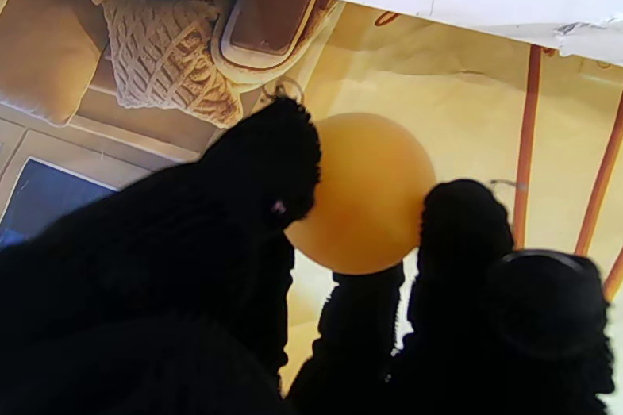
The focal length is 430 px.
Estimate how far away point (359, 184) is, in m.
0.113
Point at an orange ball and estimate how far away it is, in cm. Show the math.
Location: (355, 236)
Endpoints: (342, 272), (384, 118)
Apparent span = √((384 - 342)² + (272 - 118)²) = 160 px
Real span ≈ 4.4 cm
Depth = focal length · real span / apparent span = 430 · 4.4 / 160 = 11.8 cm
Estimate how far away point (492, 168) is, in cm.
44.2
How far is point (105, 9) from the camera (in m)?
0.614
